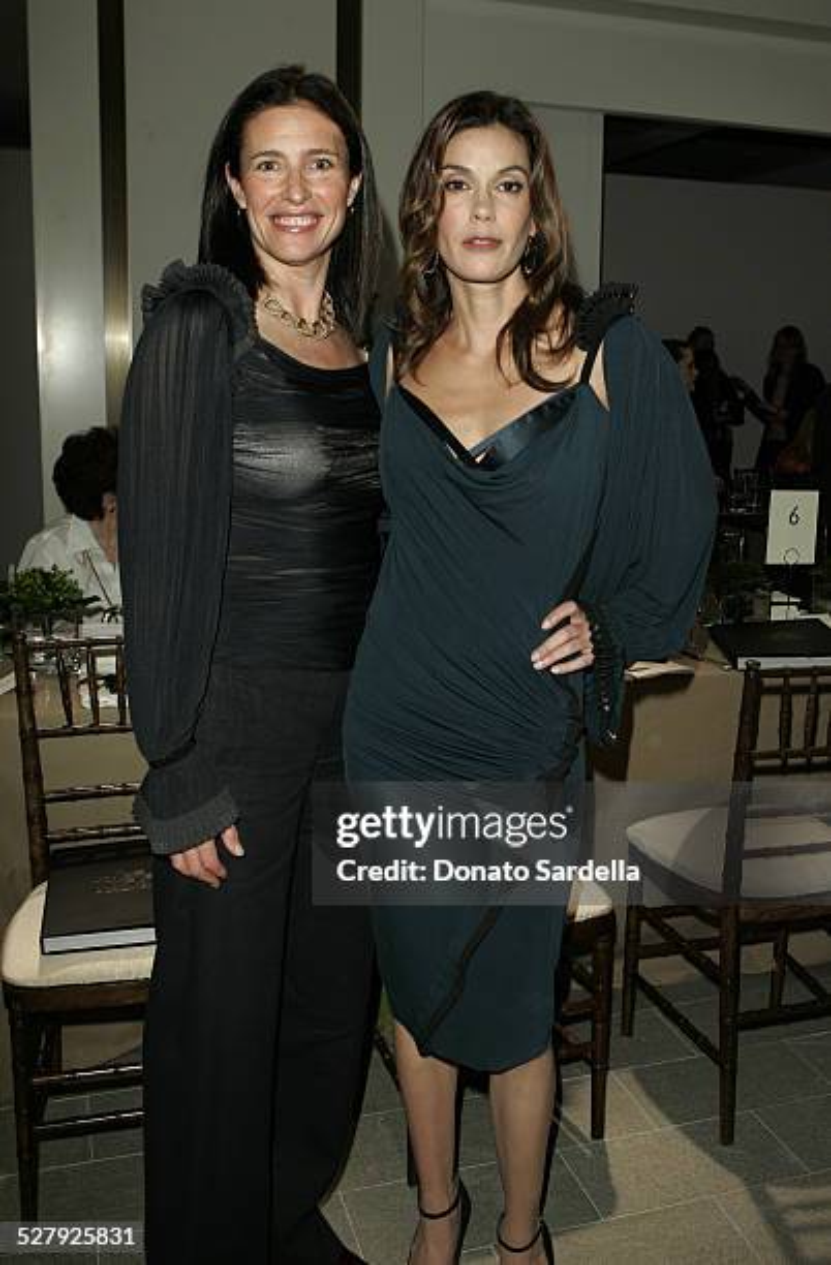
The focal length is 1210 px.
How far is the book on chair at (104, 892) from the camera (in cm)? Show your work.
Endpoints: (45, 898), (152, 898)
Real span ≈ 18.3 cm
Apparent span = 152 - 45 = 107 px
Distance from the camera = focal length · real span / apparent span = 1210 · 18.3 / 107 = 206.9 cm
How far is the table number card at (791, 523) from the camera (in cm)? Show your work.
Endpoints: (794, 489), (790, 567)
Real span ≈ 20.2 cm
Apparent span = √((794 - 790)² + (567 - 489)²) = 78 px
Distance from the camera = focal length · real span / apparent span = 1210 · 20.2 / 78 = 313.4 cm
